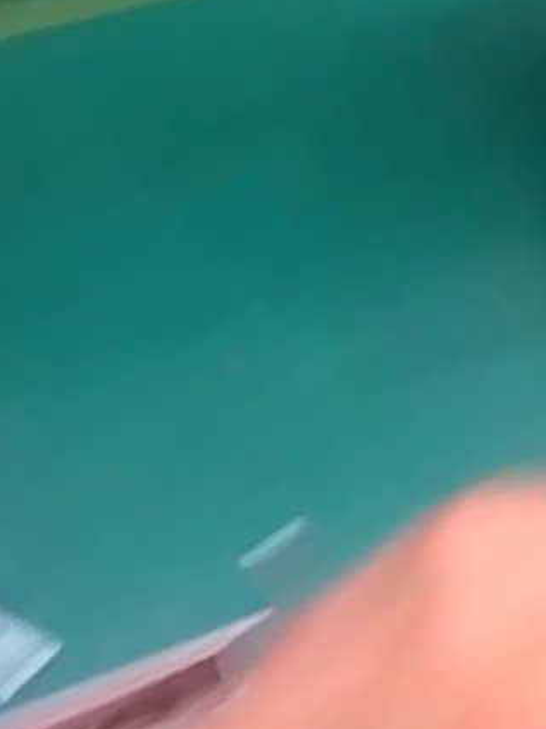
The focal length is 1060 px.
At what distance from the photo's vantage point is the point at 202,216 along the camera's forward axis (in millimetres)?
430

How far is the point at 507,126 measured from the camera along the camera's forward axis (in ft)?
1.365

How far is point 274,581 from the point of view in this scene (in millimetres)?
405

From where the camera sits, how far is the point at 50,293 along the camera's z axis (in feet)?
1.339

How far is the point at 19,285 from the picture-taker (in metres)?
0.403

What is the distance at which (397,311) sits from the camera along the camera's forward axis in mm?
430

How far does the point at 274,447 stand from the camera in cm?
42.0

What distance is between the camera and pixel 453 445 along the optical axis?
0.420 metres

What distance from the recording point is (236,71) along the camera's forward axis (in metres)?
0.428

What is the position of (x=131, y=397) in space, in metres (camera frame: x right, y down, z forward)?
(-0.054, 0.013, 0.411)

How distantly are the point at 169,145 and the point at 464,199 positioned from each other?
4.72 inches

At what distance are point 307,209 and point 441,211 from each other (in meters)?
0.054

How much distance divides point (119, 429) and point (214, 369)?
4.5cm

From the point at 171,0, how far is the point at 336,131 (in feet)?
0.273

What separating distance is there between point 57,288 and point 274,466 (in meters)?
0.108

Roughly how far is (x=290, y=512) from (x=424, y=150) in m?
0.155

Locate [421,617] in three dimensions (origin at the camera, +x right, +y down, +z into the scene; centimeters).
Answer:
(1.9, 3.2, 13.3)

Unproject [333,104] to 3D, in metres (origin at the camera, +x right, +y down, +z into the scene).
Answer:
(0.024, -0.105, 0.429)
